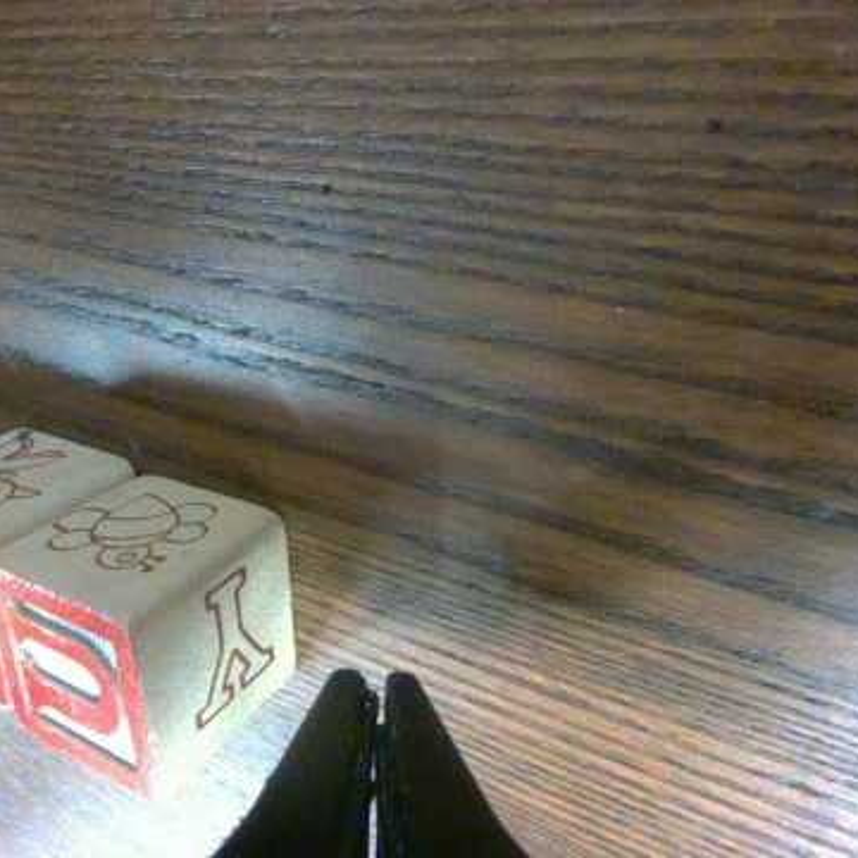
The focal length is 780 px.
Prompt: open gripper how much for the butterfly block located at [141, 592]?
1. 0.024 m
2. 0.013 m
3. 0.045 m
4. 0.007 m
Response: 3. 0.045 m

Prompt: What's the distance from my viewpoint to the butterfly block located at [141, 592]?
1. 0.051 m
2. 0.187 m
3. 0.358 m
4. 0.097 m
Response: 4. 0.097 m

